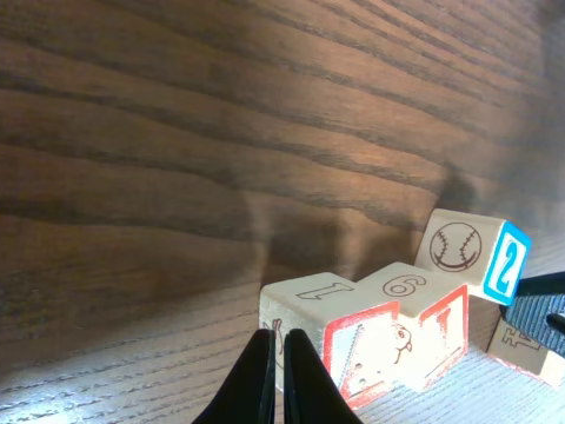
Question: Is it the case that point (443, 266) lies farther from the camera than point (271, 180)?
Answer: yep

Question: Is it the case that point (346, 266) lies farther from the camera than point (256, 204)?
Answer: yep

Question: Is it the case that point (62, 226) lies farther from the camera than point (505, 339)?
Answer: nope

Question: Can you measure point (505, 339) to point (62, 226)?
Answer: around 233mm

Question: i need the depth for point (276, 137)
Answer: around 114mm

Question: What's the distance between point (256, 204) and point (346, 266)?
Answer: around 47mm

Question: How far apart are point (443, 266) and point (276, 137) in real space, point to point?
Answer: around 91mm

